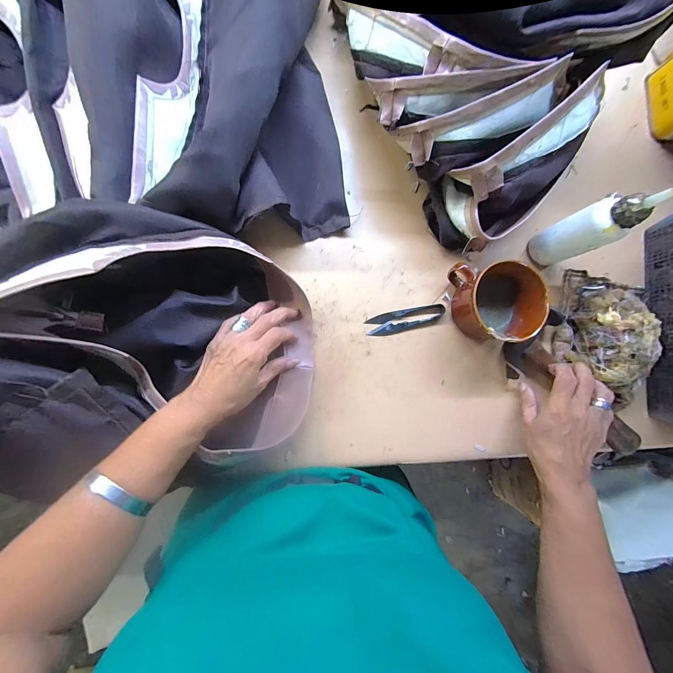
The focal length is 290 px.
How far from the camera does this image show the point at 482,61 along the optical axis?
26.9 centimetres

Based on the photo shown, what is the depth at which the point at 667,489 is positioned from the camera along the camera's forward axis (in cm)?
68.1

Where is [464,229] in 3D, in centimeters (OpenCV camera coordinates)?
(14.7, -12.3, 33.7)

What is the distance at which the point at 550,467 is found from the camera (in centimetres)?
30.6

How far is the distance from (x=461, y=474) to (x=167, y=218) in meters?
1.281

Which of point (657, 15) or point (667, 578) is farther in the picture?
point (667, 578)

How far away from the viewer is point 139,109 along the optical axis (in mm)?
288

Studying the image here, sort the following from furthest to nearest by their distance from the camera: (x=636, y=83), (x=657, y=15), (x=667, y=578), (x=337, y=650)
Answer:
(x=667, y=578) → (x=636, y=83) → (x=657, y=15) → (x=337, y=650)

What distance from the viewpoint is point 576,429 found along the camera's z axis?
307mm

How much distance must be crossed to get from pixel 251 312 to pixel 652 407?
1.769 ft

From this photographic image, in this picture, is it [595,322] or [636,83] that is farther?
[636,83]

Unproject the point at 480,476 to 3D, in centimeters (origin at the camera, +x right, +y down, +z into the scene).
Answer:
(56.8, 55.3, 116.3)

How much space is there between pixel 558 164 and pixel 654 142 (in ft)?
0.826

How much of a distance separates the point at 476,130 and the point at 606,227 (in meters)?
0.164

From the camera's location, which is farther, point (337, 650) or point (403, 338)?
point (403, 338)

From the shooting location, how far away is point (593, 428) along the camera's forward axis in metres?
0.306

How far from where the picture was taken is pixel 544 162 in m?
0.312

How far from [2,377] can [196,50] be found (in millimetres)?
387

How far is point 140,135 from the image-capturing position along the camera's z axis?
0.949 feet

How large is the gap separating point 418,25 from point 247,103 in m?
0.175

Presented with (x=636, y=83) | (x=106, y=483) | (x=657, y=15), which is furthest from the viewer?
(x=636, y=83)

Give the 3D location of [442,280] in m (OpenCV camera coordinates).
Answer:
(0.134, -0.071, 0.373)

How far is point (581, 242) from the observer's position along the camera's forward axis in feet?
1.065
